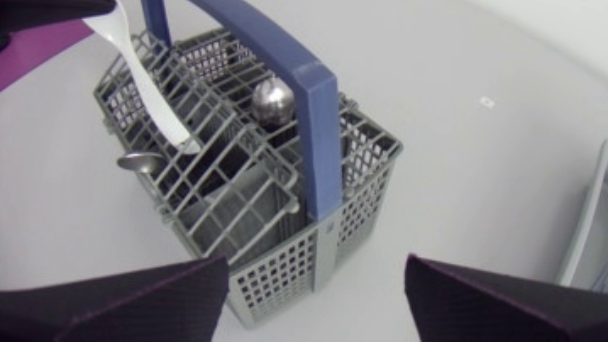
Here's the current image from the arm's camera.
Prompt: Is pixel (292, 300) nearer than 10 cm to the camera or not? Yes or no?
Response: No

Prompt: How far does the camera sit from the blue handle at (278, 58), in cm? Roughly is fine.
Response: 16 cm

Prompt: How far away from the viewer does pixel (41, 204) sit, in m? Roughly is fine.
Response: 0.36 m

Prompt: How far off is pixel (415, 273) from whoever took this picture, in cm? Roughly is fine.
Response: 10 cm

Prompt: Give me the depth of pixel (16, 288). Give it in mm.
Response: 298 mm

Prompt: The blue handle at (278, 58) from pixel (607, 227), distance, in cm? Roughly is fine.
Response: 41 cm

